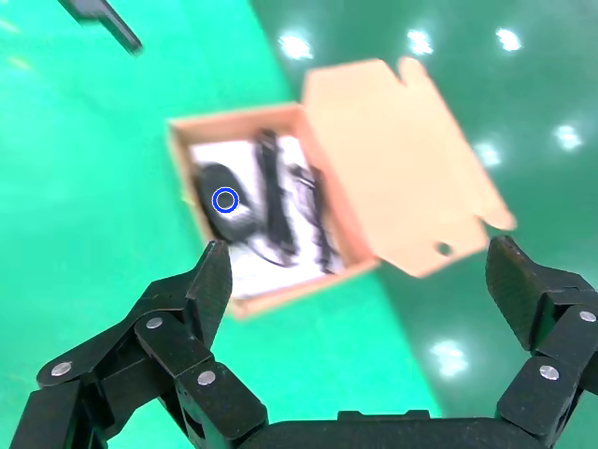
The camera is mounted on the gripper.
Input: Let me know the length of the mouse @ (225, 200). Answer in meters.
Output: 0.107
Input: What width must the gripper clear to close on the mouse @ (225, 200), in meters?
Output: 0.051
